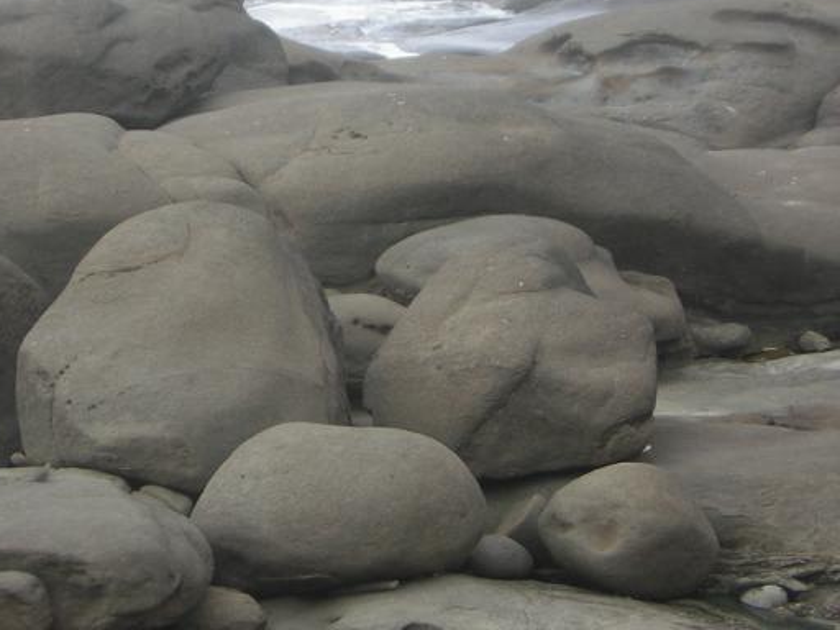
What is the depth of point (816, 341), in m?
14.445
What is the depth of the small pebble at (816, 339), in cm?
1450.0
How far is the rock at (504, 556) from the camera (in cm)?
1065.0
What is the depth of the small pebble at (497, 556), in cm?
1065.0
